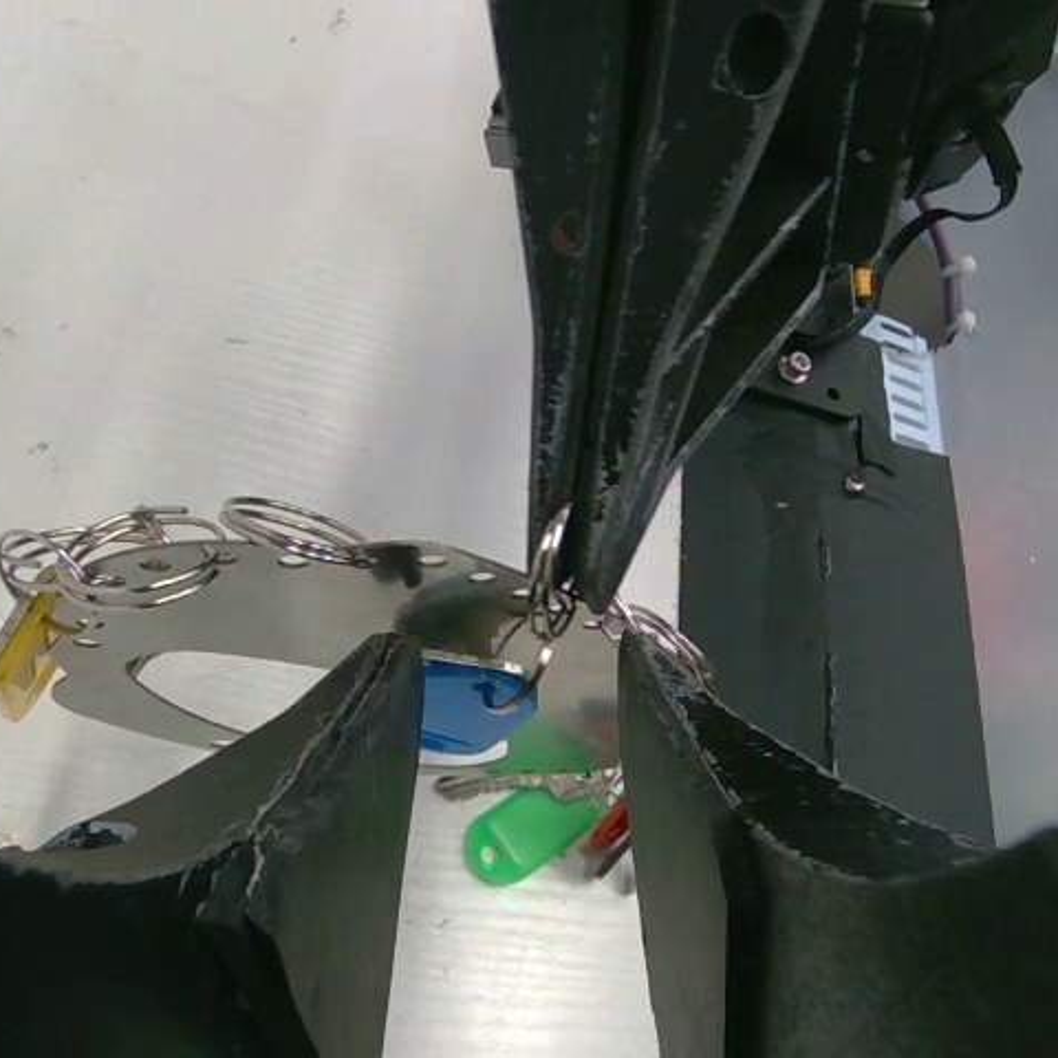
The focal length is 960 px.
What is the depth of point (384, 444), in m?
0.33
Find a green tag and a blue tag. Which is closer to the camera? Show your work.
Green tag: pixel (536, 825), depth ≈ 28.5 cm
Blue tag: pixel (470, 688), depth ≈ 15.9 cm
Depths: 15.9 < 28.5
Closer: blue tag
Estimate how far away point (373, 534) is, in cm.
31.3
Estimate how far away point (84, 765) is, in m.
0.26
